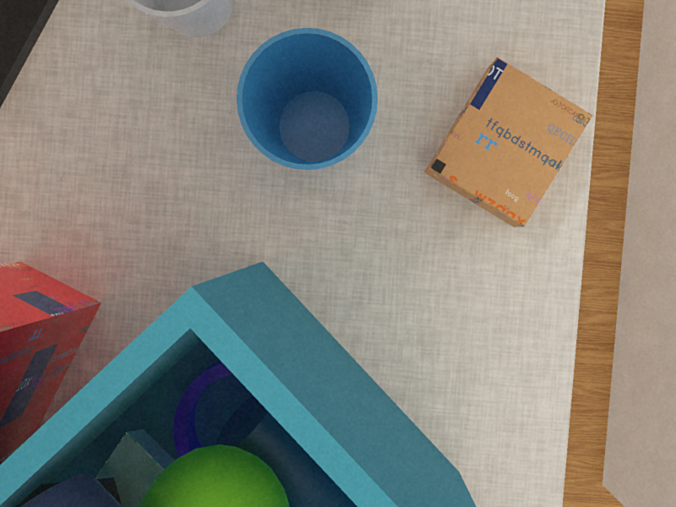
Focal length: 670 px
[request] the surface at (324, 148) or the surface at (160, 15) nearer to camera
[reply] the surface at (160, 15)
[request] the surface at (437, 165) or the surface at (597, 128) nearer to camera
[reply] the surface at (437, 165)
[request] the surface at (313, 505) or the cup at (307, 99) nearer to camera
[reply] the surface at (313, 505)
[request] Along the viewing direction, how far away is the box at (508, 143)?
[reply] approx. 433 mm
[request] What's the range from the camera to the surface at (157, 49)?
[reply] approx. 462 mm
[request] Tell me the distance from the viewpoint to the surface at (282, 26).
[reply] approx. 461 mm
